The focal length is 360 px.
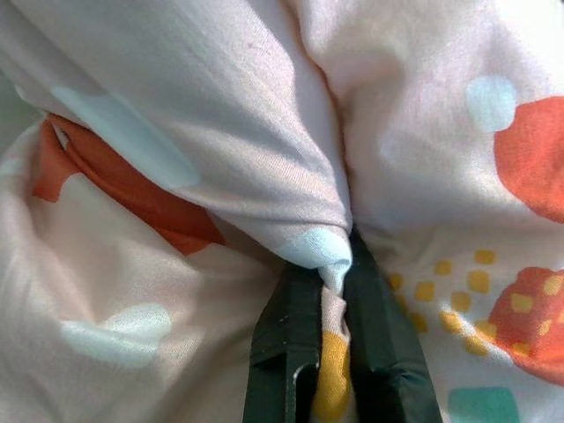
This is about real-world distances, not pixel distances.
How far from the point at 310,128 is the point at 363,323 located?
0.04 metres

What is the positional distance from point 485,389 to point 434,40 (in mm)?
69

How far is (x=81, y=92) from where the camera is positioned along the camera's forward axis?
0.07 meters

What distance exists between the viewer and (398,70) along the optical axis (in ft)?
0.21

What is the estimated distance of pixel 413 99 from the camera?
0.209 feet

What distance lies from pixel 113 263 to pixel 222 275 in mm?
24

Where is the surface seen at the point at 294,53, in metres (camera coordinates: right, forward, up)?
(0.002, 0.067, 0.029)

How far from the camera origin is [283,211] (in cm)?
6.8

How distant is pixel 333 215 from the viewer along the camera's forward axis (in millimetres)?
74

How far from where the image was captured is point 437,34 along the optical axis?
0.200 ft

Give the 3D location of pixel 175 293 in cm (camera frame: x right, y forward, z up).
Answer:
(-2.5, 8.1, -1.9)

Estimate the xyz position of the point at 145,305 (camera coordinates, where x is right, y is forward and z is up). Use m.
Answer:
(-0.031, 0.078, -0.021)

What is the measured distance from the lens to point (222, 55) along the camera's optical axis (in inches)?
2.31

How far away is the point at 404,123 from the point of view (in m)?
0.07

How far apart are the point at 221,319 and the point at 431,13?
74 mm

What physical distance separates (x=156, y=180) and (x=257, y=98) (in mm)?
26

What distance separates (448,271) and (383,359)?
2.6 cm

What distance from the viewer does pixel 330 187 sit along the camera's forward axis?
0.241 feet
